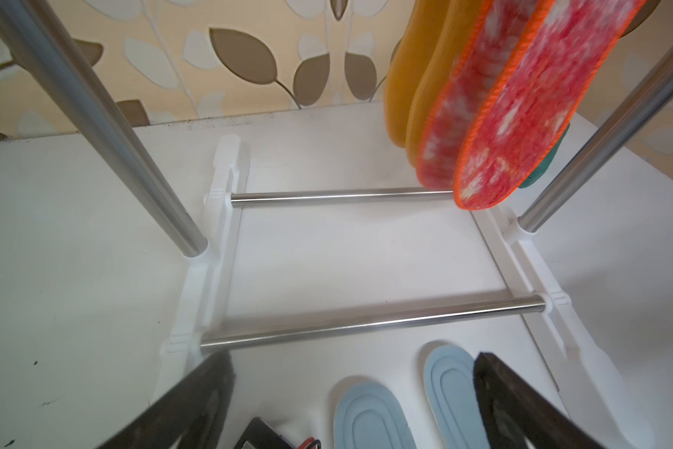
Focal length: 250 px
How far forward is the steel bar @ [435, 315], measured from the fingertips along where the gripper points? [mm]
The steel bar @ [435, 315] is 128 mm ahead.
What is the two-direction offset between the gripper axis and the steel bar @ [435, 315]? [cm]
Go 8.4 cm right and 10.8 cm down.
